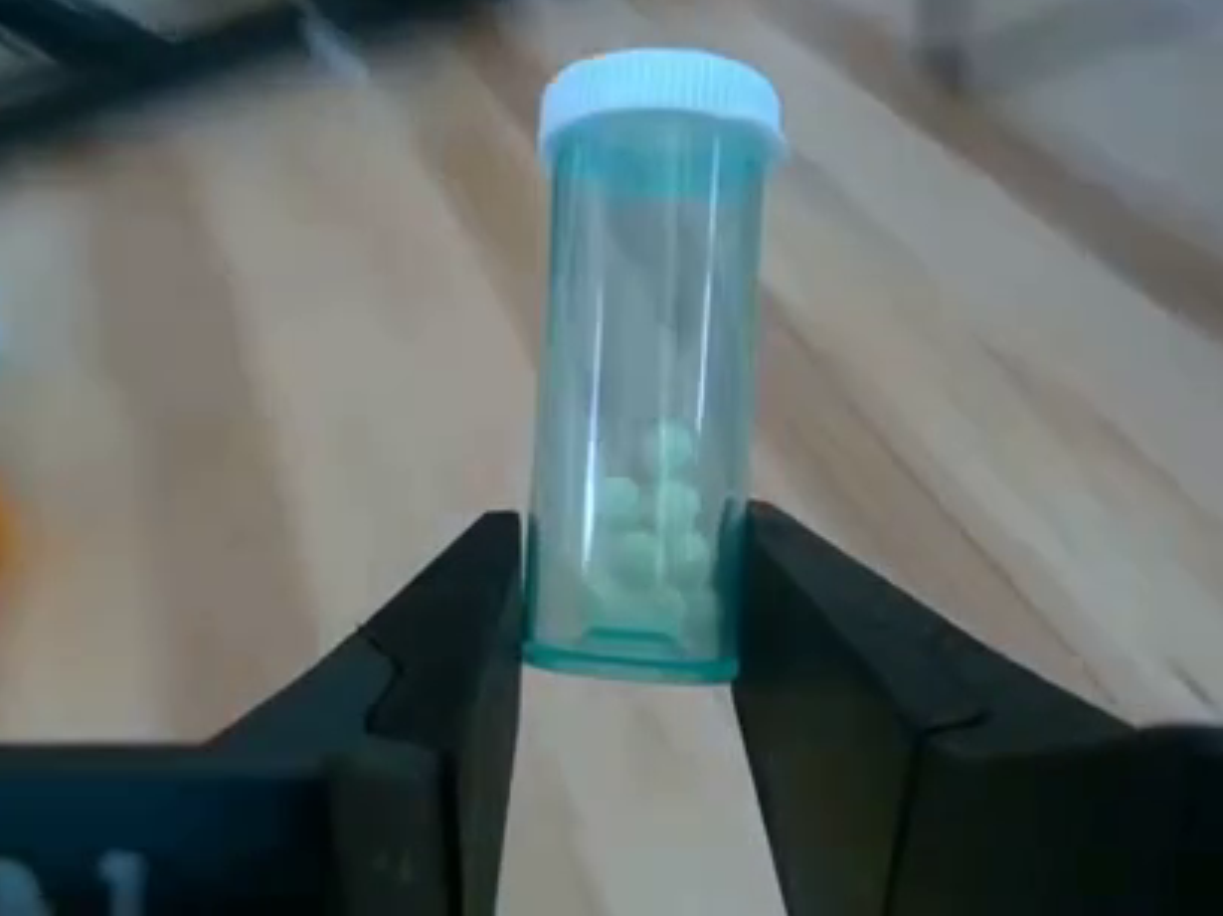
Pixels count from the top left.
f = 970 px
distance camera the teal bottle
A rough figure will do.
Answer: Around 10 centimetres.
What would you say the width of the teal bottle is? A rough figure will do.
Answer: About 2 centimetres, judging by the image.
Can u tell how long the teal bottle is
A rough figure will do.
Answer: around 7 centimetres
